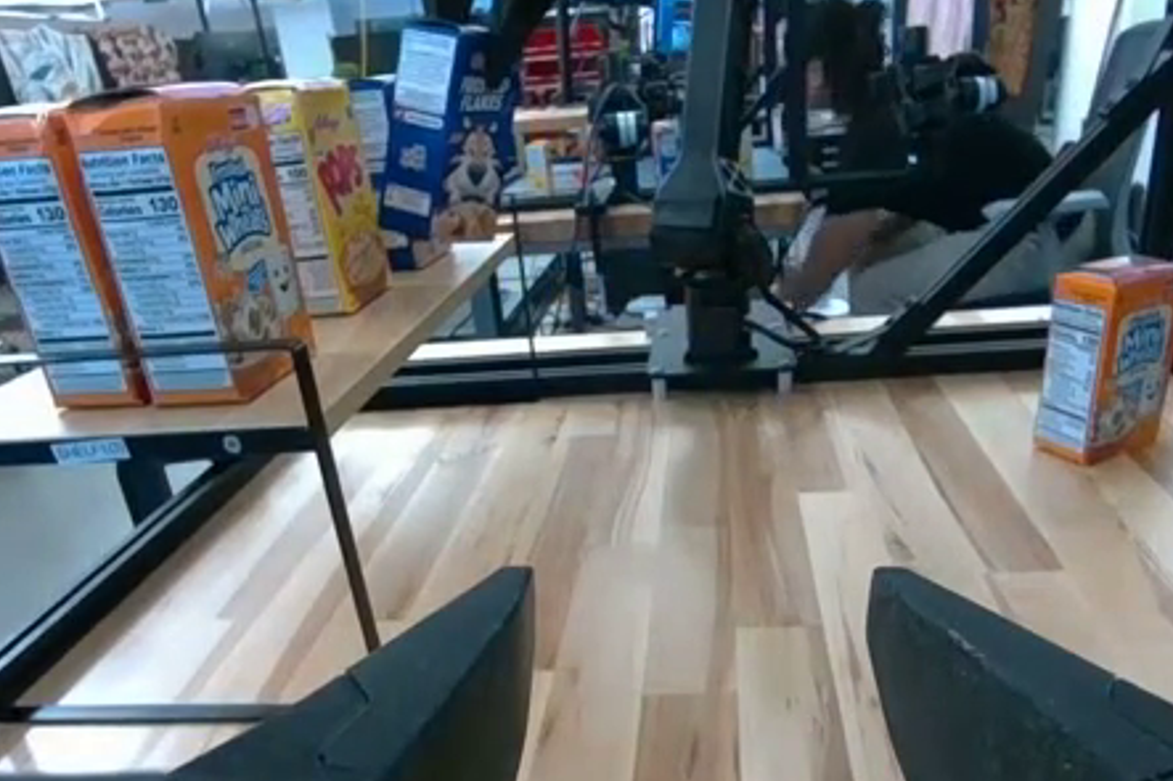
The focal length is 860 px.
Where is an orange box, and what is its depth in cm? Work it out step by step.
Pixel: (1116, 324)
Edge pixels: (1096, 459), (1124, 257)
Apparent size = √((1124 − 1096)² + (459 − 257)²) = 204 px
Real size ≈ 12.9 cm
Distance from the camera = focal length × real size / apparent size = 860 × 12.9 / 204 = 54.4 cm
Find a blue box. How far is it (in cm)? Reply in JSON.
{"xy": [451, 109], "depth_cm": 52.3}
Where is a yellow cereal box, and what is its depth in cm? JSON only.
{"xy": [332, 236], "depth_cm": 47.0}
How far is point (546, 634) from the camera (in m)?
0.45
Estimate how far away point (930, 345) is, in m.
0.75
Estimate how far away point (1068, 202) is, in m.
0.78
